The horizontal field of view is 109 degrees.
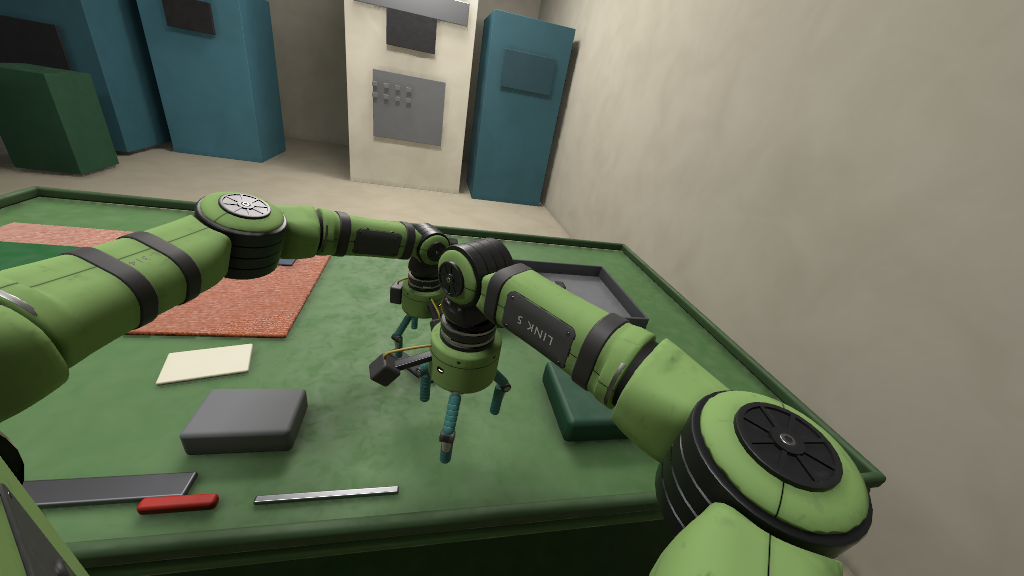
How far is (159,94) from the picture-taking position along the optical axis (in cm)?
468.0

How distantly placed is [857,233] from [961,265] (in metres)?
0.339

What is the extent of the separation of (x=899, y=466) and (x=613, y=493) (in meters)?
1.455

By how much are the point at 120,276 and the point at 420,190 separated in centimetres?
508.0

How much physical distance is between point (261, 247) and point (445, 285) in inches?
9.66

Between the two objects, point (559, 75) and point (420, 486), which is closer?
point (420, 486)

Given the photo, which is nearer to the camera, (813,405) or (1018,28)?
(1018,28)

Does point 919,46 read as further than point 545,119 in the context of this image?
No

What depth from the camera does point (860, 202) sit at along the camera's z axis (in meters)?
1.510

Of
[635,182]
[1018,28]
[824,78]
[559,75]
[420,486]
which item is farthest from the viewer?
[559,75]

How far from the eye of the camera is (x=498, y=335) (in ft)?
1.430

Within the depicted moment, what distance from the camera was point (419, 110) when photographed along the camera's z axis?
462.0 cm

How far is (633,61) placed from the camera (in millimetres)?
3288

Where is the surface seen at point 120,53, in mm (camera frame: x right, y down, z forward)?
(-4338, -2598, 4061)

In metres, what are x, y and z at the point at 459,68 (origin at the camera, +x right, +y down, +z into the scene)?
(-0.647, -2.706, 4.517)

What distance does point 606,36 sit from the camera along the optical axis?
12.579 feet

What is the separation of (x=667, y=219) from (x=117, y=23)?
608.9 centimetres

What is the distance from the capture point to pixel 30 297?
260 mm

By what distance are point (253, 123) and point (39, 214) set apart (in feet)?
14.684

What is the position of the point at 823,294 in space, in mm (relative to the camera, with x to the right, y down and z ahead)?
(1383, 29, 1627)

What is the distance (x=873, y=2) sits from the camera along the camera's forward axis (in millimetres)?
1507

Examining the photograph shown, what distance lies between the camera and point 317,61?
20.284ft

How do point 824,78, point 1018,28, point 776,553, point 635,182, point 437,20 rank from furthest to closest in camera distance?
point 437,20 > point 635,182 > point 824,78 > point 1018,28 > point 776,553
